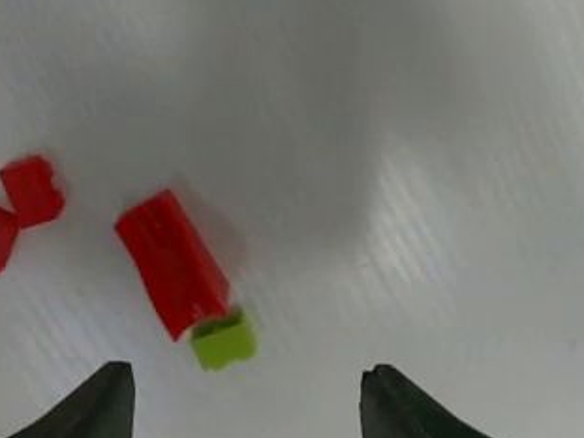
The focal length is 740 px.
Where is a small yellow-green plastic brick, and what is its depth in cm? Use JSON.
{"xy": [222, 343], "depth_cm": 20.1}
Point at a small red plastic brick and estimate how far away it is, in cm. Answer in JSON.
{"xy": [184, 281], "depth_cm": 19.0}
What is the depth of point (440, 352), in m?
0.209
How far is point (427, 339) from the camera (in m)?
0.207
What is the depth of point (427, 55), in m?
0.177
